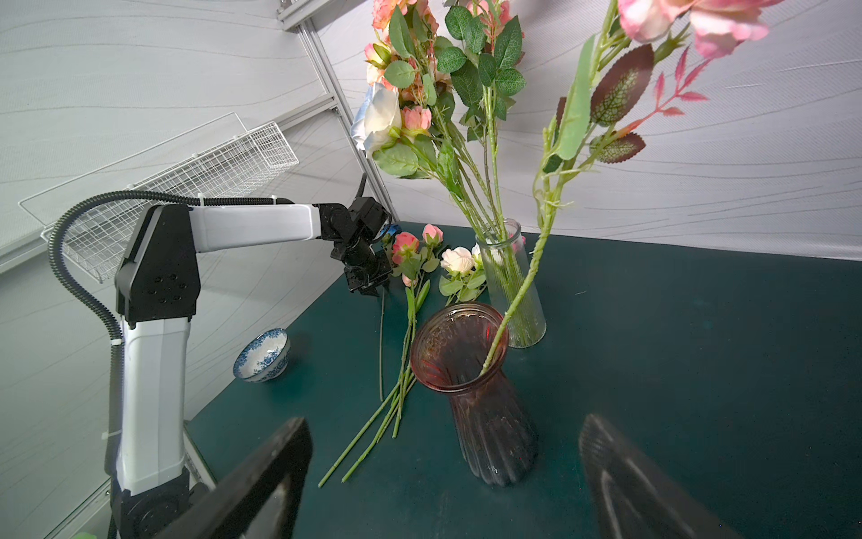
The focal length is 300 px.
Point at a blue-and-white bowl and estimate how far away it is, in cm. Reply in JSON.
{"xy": [256, 367], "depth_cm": 65.9}
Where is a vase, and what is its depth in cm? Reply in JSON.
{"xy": [450, 349], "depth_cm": 32.6}
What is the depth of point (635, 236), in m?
0.63
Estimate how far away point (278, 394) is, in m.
0.61
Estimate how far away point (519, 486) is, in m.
0.38
